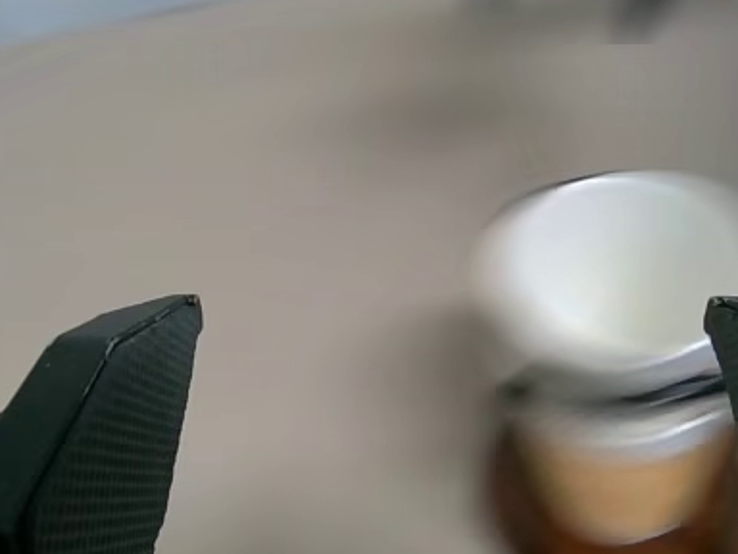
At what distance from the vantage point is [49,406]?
0.220 feet

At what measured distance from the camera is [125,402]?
76 mm

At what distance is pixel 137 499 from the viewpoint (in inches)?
3.11

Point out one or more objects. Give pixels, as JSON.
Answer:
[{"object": "cups", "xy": [625, 318]}]

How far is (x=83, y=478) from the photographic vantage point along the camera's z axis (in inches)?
2.63

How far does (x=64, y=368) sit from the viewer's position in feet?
0.237

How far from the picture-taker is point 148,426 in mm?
83

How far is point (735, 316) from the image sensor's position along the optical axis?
0.321 ft
